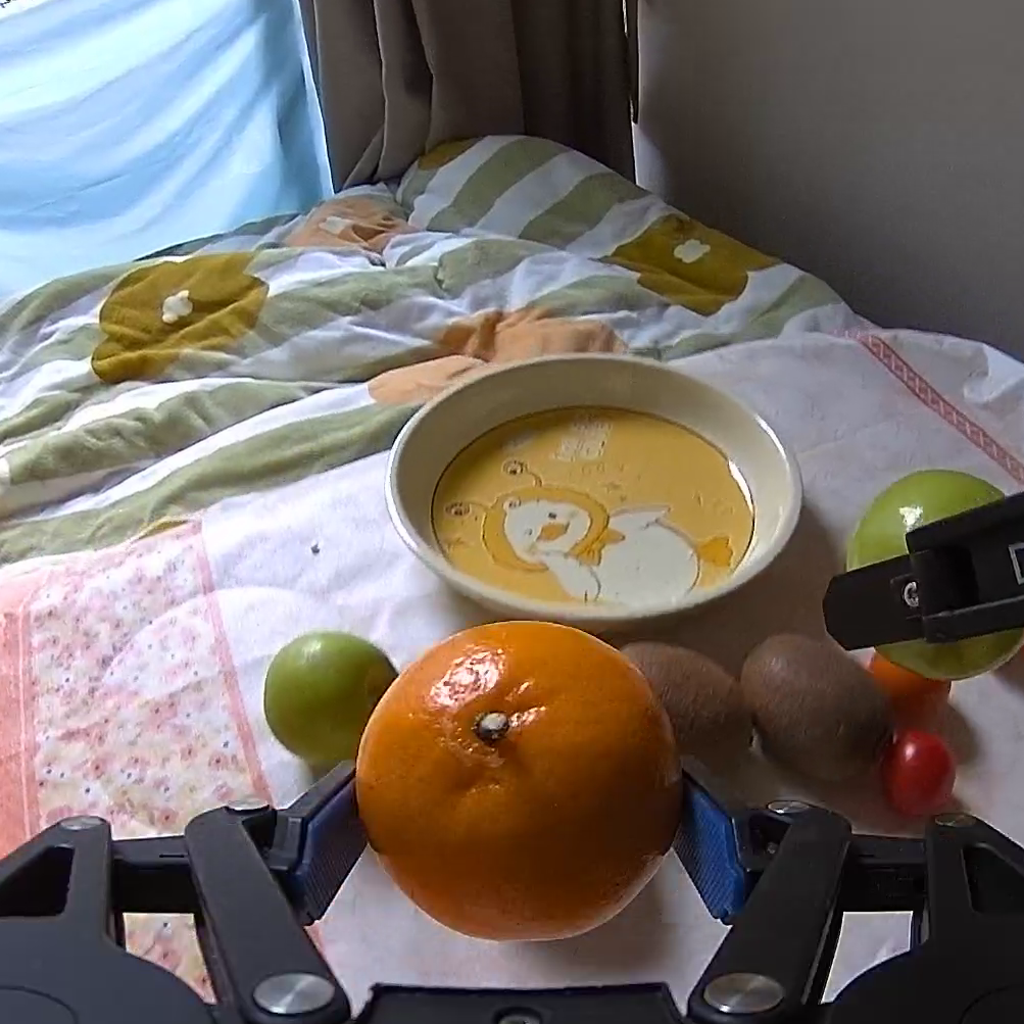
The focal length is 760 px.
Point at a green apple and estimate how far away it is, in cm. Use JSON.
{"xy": [324, 684], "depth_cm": 27.2}
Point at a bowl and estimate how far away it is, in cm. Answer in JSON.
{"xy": [454, 421], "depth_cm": 41.0}
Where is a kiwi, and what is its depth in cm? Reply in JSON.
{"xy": [823, 716], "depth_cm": 26.6}
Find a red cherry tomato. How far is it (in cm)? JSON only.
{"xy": [919, 771], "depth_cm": 25.6}
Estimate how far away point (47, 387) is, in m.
0.838
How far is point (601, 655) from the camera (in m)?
0.132
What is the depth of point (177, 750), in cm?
30.5
